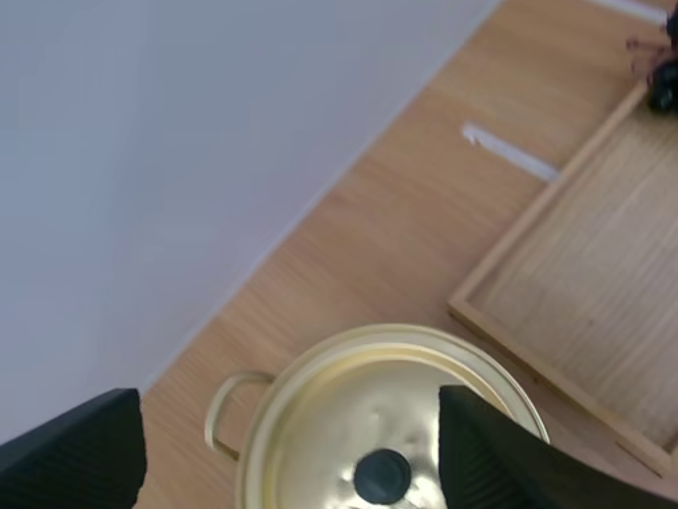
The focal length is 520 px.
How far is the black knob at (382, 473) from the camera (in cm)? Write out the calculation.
Real span: about 3.1 cm
Endpoints: (382, 449), (382, 505)
Apparent span = 505 - 449 = 56 px
Depth = focal length * real span / apparent span = 520 * 3.1 / 56 = 28.8 cm
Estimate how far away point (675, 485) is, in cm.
31.6
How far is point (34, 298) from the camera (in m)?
0.291
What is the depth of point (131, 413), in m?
0.106
